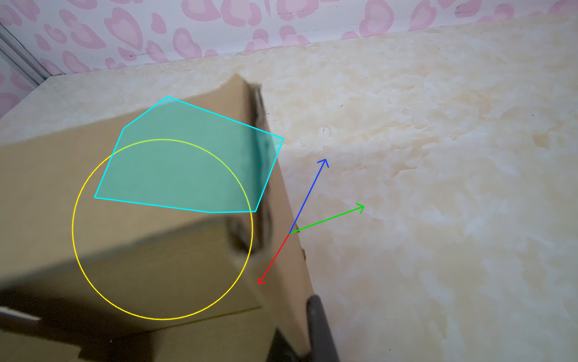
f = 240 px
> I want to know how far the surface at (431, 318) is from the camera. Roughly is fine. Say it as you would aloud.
Seventeen centimetres.
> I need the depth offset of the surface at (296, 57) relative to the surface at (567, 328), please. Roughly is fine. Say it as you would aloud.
Twenty-six centimetres.
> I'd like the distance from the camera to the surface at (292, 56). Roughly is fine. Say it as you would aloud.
Forty-one centimetres.
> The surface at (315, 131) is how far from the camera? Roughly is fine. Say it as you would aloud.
Thirty centimetres.
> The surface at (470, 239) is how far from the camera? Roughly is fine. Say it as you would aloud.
Nineteen centimetres.
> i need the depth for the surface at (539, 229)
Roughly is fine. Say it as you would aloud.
Nineteen centimetres.
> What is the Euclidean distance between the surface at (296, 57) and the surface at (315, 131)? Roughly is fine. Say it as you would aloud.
Eighteen centimetres.
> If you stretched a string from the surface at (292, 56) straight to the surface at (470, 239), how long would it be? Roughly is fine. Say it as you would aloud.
Thirty-six centimetres.
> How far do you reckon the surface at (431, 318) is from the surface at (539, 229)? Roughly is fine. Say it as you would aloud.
Twelve centimetres.
